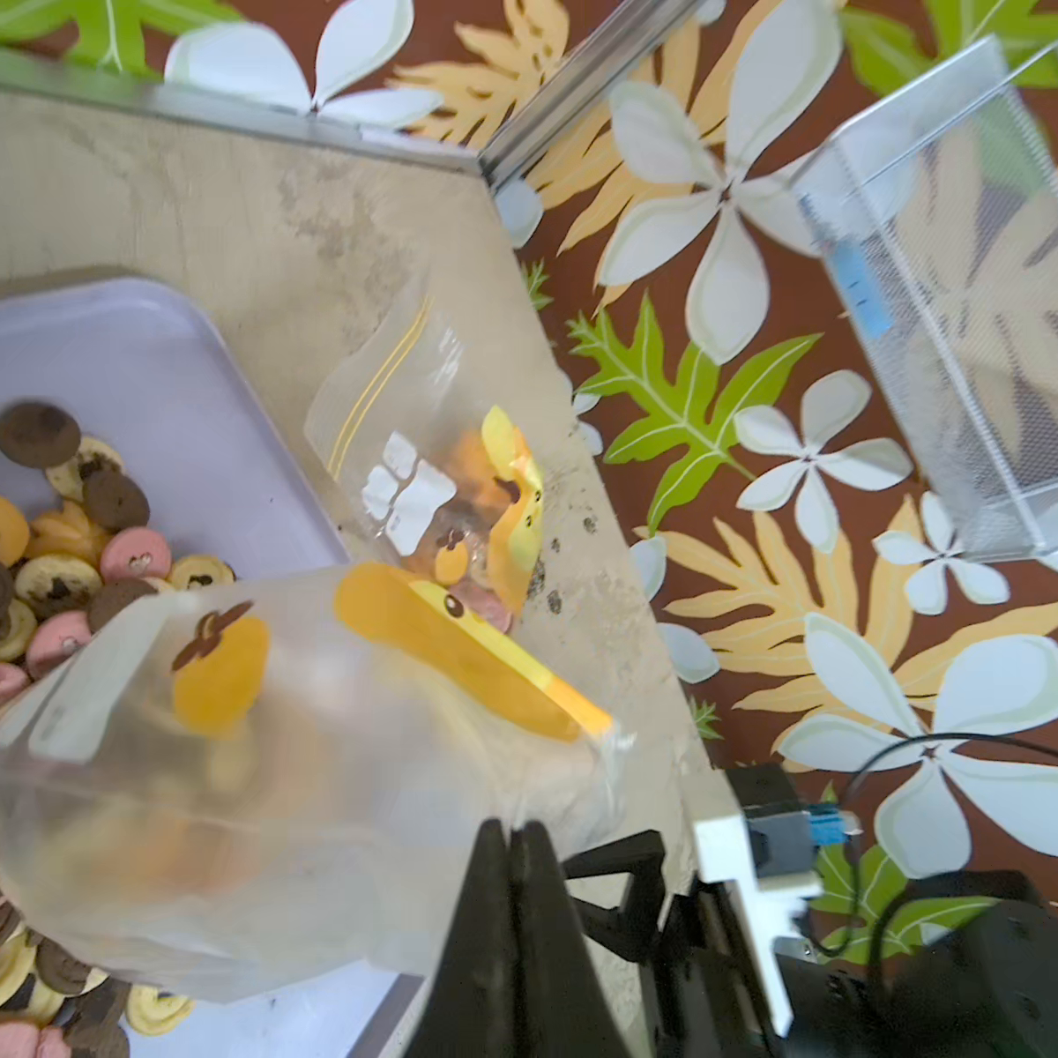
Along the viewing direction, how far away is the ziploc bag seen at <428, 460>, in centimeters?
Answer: I'd say 35.7 centimeters.
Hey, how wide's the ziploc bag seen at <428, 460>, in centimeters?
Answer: It measures about 19.0 centimeters.
